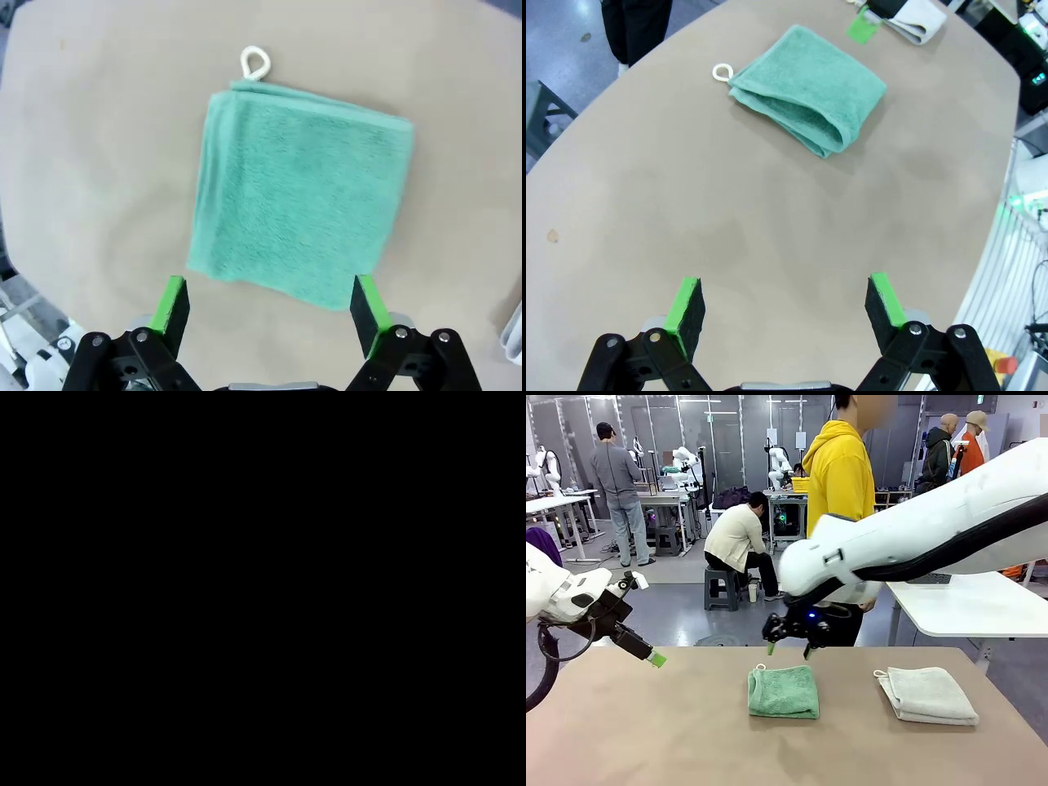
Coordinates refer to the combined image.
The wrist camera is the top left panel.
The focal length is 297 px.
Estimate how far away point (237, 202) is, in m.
0.271
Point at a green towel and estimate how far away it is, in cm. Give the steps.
Position in the image: (302, 198)
Opposite edges: (268, 287), (319, 96)
Apparent size = √((319 - 268)² + (287 - 96)²) = 198 px
Physical size ≈ 18.1 cm
Depth = focal length × physical size / apparent size = 297 × 18.1 / 198 = 27.2 cm
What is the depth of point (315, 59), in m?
0.229
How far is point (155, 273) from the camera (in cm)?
34.4
